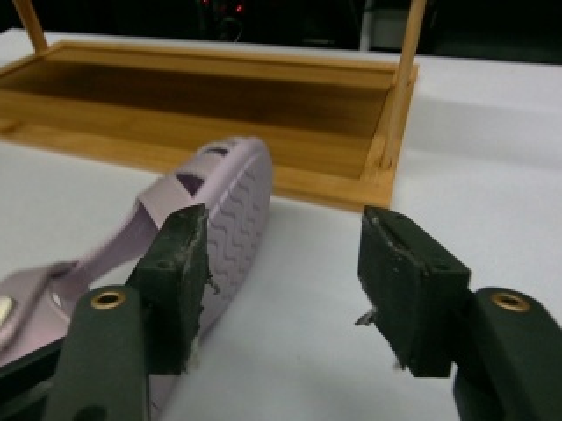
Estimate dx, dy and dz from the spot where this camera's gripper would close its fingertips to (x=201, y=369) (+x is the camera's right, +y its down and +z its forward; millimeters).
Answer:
(-34, 61, 47)

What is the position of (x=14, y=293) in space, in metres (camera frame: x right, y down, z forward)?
(-0.085, 0.027, 0.115)

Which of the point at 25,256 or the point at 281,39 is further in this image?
the point at 281,39

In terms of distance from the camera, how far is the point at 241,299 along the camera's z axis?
0.614ft

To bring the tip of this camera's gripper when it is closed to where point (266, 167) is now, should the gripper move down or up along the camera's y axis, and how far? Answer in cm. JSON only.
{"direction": "up", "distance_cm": 2.7}

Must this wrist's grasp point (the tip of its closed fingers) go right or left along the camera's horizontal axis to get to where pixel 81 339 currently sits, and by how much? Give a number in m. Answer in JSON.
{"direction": "left", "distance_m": 0.030}

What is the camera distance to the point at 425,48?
1112mm

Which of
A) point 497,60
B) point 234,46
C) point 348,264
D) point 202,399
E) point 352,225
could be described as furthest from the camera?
point 497,60

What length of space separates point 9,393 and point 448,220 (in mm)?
222

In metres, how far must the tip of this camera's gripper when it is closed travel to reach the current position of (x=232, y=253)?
0.05

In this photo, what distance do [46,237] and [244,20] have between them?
6.336 ft

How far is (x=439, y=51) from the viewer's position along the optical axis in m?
1.08

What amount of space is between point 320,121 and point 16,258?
0.23 meters

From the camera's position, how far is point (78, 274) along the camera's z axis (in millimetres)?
151

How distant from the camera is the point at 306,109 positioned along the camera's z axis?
12.87 inches

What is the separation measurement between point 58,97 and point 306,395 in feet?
1.21

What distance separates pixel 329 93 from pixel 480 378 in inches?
12.27

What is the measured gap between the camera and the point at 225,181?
5.71 inches

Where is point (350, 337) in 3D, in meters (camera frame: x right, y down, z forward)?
(0.030, 0.056, 0.172)

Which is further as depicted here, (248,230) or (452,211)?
(452,211)

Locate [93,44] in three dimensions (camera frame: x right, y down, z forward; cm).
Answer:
(-24.4, -21.7, 47.8)

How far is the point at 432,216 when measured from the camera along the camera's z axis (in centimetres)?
23.1

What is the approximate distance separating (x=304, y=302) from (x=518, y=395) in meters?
0.14

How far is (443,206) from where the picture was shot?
238 millimetres

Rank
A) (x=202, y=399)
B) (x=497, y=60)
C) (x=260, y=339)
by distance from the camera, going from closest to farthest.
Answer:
(x=202, y=399) → (x=260, y=339) → (x=497, y=60)

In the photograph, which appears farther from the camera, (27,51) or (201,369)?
(27,51)

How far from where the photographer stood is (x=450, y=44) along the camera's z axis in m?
1.08
